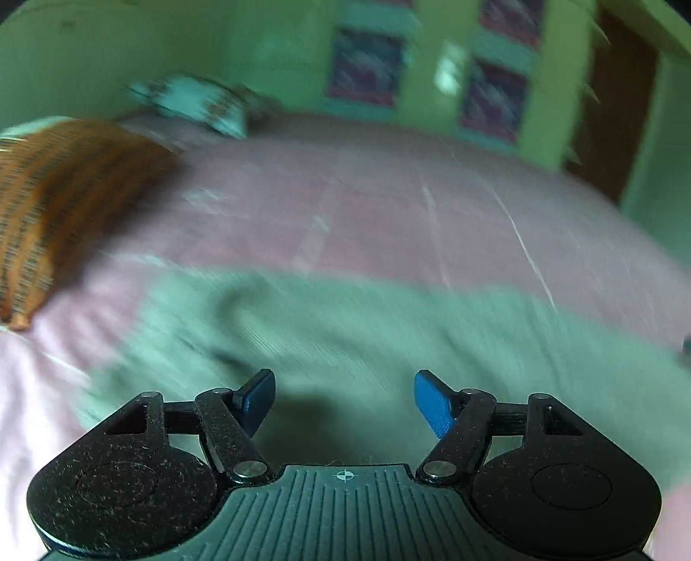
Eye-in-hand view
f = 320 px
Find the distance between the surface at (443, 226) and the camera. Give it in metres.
0.444 m

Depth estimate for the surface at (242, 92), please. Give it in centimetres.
78.7 cm

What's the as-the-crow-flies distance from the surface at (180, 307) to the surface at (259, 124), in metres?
0.873 m

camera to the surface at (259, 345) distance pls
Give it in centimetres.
18.3 cm

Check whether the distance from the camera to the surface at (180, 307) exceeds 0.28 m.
no

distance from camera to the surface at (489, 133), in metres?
1.678 m

